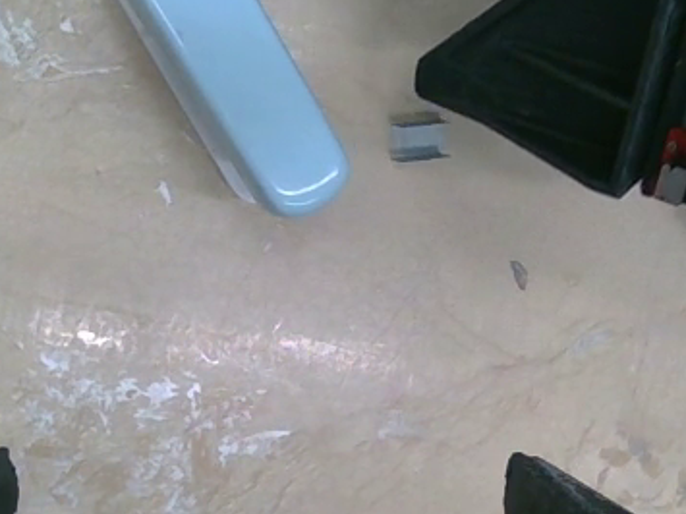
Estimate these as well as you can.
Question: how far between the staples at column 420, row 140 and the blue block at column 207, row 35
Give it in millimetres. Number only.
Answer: 104

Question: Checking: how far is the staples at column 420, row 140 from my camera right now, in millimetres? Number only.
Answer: 307

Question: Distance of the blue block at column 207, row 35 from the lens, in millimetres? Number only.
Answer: 227

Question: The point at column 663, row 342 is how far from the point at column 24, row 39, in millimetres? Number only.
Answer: 293

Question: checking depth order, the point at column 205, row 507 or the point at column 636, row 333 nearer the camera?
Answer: point at column 205, row 507

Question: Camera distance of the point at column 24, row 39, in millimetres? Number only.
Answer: 250

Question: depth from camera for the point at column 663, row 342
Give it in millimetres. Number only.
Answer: 380

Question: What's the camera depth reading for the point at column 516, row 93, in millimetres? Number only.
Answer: 242

